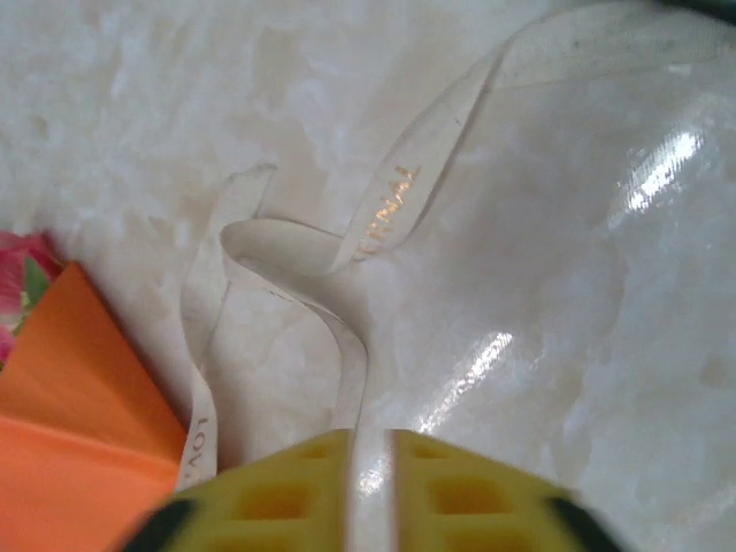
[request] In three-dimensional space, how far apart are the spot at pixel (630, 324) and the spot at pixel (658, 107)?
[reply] Roughly 8.1 cm in a straight line.
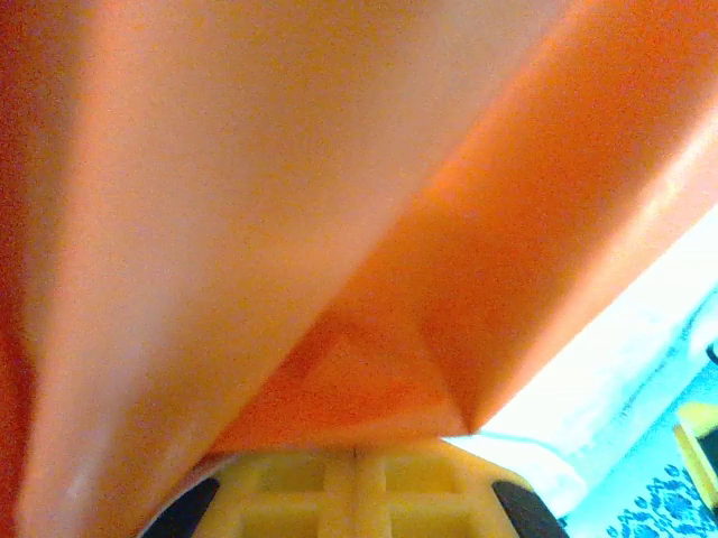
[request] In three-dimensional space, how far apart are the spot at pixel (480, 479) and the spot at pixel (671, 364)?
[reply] Roughly 43.8 cm in a straight line.
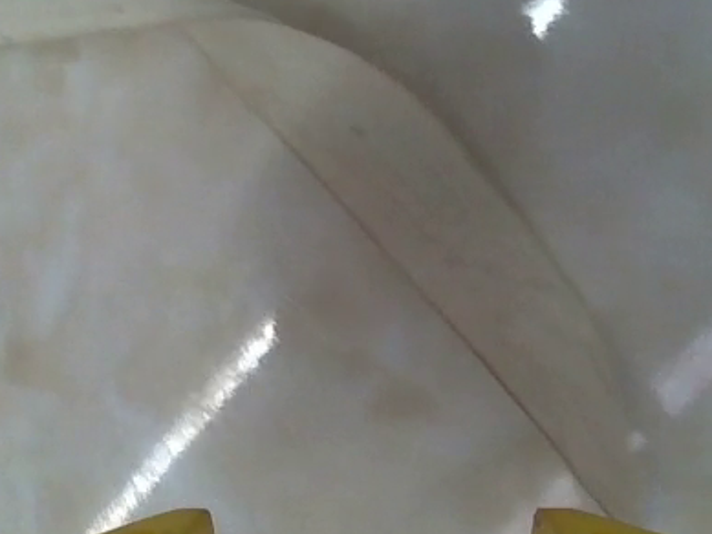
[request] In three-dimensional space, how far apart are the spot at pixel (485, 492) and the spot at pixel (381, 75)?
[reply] Roughly 8.6 cm in a straight line.
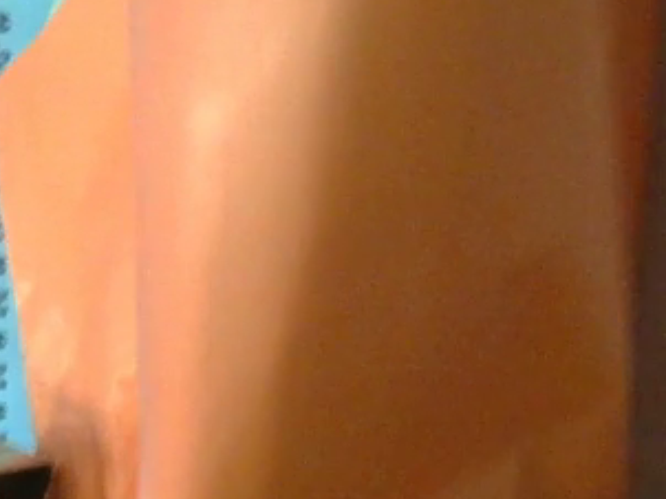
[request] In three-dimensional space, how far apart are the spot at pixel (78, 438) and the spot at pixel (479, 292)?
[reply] Roughly 20.5 cm in a straight line.
